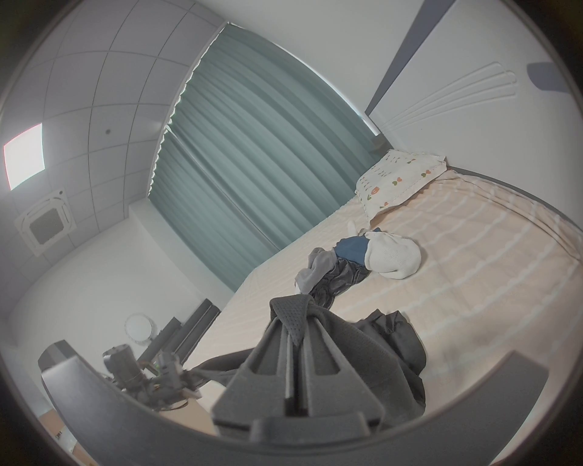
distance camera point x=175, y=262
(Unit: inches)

The range from the camera to point x=175, y=262 is 96.8 in.

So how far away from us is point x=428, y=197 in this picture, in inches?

The camera sees point x=428, y=197 at a depth of 18.8 in.

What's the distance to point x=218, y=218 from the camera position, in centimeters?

The distance between the lens and point x=218, y=218 is 222.4 cm.

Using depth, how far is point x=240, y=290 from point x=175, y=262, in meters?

Measured in 3D, the distance from point x=240, y=290 to point x=175, y=262 is 1.785 m.

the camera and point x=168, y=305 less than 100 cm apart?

No

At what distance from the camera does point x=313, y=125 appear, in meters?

The estimated depth of point x=313, y=125 from the camera is 1.334 m.

